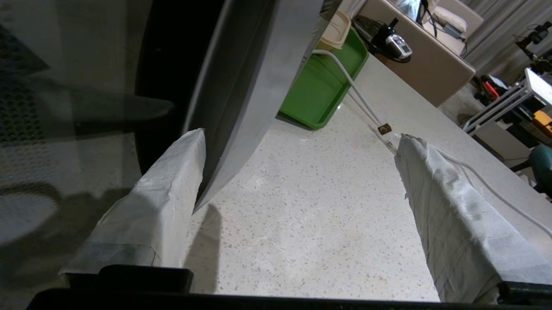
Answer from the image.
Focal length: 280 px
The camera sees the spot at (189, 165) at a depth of 0.103 metres.
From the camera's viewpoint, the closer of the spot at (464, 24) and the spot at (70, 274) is the spot at (70, 274).
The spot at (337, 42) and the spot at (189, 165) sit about 0.449 metres from each other.
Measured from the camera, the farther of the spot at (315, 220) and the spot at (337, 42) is the spot at (337, 42).
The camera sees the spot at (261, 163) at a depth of 0.347 metres.
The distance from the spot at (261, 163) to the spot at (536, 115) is 2.217 metres.
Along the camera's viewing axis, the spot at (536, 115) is 1.769 metres out.
